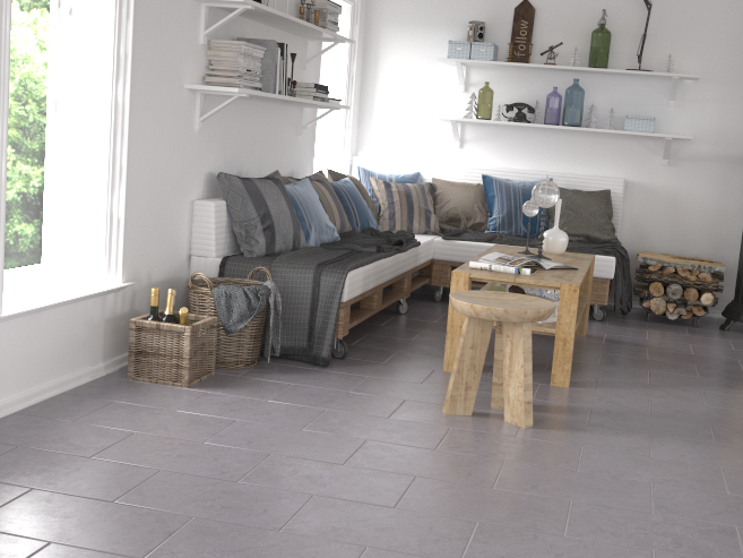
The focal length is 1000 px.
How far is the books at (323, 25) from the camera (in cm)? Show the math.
Opposite edges: (311, 22), (338, 22)
Actual size ~ 16.2 cm
Size in the image = 338 - 311 = 27 px
Distance = focal length * actual size / size in the image = 1000 * 16.2 / 27 = 600.0 cm
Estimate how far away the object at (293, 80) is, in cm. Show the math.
Opposite edges: (293, 52), (293, 95)
Actual size ~ 24.6 cm
Size in the image = 95 - 52 = 43 px
Distance = focal length * actual size / size in the image = 1000 * 24.6 / 43 = 572.1 cm
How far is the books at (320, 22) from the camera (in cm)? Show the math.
Opposite edges: (308, 19), (338, 28)
Actual size ~ 19.1 cm
Size in the image = sqrt((338 - 308)**2 + (28 - 19)**2) = 31 px
Distance = focal length * actual size / size in the image = 1000 * 19.1 / 31 = 616.1 cm
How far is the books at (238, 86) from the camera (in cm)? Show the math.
Opposite edges: (205, 83), (261, 85)
Actual size ~ 27.9 cm
Size in the image = sqrt((261 - 205)**2 + (85 - 83)**2) = 56 px
Distance = focal length * actual size / size in the image = 1000 * 27.9 / 56 = 498.2 cm
